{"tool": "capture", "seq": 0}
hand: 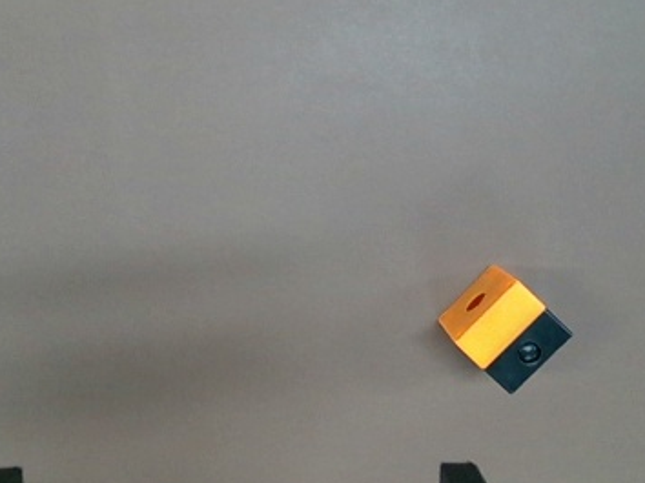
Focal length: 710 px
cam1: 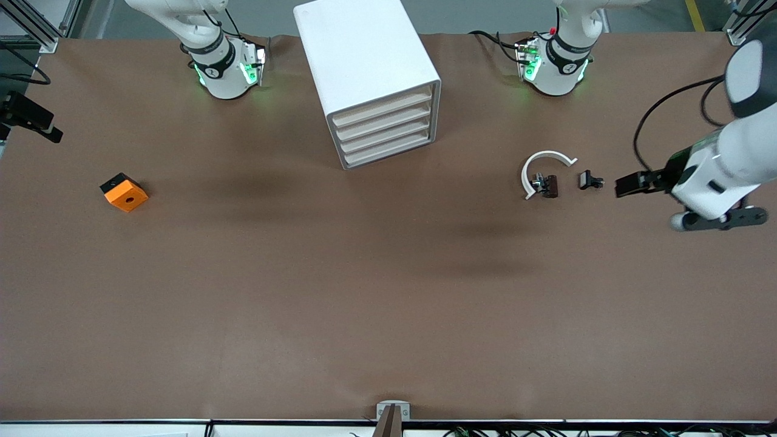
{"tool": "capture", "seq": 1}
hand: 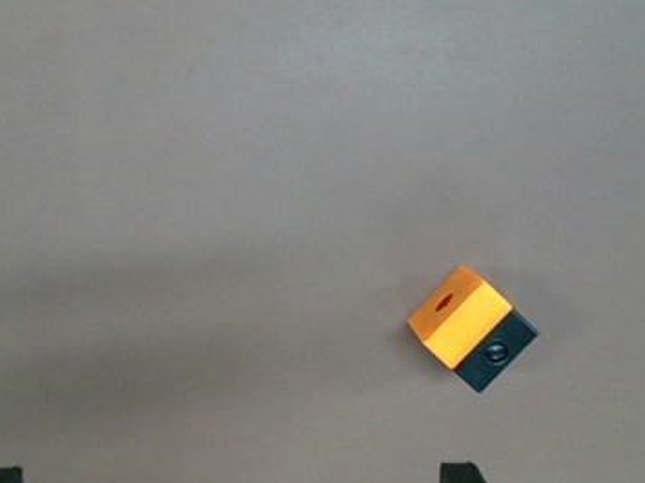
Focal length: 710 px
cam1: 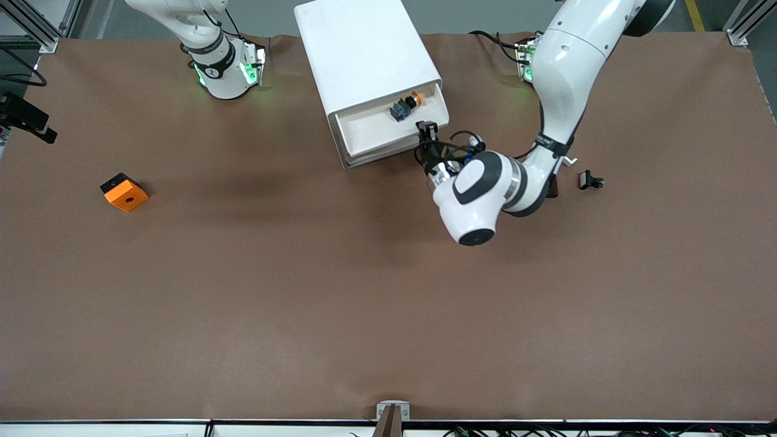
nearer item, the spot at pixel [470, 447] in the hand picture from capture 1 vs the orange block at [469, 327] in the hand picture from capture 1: The orange block at [469, 327] in the hand picture from capture 1
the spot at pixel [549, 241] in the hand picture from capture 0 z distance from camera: 64.1 cm
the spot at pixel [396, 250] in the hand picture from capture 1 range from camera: 64.1 cm
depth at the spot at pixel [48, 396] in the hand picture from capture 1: 63.9 cm
